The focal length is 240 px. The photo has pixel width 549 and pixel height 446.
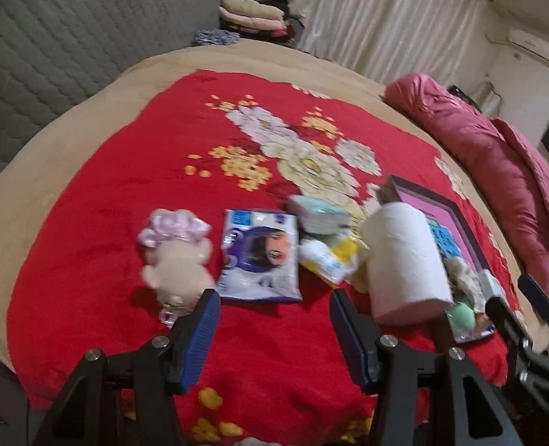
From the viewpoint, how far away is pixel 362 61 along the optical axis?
7.429 ft

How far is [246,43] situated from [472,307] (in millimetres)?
1643

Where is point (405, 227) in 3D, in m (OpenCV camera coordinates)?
(0.145, 0.004, 0.240)

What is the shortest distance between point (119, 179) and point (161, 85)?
0.381 m

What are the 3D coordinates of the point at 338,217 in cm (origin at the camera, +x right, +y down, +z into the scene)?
(6.8, -0.6, 25.4)

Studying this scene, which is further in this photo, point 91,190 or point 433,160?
point 433,160

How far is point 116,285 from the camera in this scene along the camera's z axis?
18.1 cm

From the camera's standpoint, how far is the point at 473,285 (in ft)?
0.753

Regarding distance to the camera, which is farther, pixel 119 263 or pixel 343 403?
pixel 119 263

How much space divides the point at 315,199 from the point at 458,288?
228 mm

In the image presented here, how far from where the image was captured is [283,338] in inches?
7.89

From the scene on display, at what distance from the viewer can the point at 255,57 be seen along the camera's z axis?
944 millimetres

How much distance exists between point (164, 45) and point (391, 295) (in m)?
1.140

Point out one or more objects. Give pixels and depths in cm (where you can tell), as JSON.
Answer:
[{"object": "yellow-and-white wipes pack", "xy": [329, 259], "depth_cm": 23.5}, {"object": "pale green pack", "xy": [317, 211], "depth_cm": 25.2}, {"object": "rolled pink quilt", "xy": [496, 164]}, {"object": "face-mask packet", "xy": [260, 255], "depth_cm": 22.0}, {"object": "plush doll", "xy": [176, 259], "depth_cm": 18.5}, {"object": "red floral blanket", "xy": [121, 191], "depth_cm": 24.9}]

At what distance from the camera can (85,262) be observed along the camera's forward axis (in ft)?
0.589

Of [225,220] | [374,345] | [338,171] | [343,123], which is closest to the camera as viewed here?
[374,345]

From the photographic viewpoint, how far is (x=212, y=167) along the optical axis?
327 mm

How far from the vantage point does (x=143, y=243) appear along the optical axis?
19.9 centimetres
